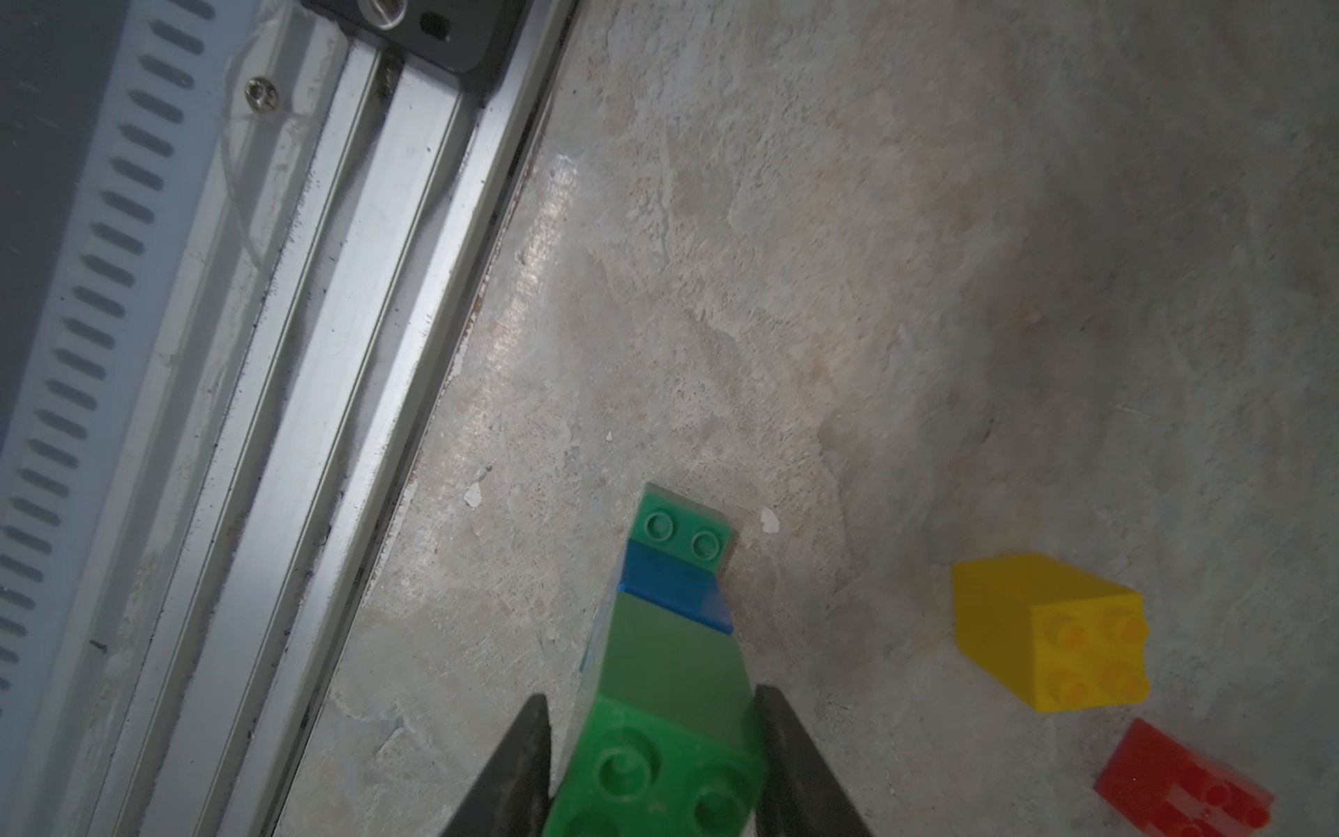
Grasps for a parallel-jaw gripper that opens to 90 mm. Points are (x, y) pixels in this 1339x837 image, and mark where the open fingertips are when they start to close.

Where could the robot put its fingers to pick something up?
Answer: [[1012, 711], [1025, 507]]

